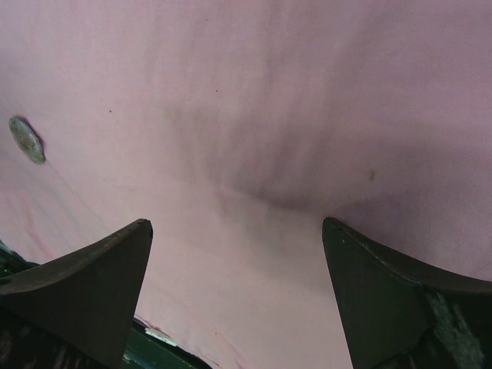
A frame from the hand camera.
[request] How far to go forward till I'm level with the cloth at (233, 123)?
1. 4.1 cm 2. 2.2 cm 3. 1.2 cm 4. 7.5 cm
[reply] 1
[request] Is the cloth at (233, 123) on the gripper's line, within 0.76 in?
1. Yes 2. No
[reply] 2
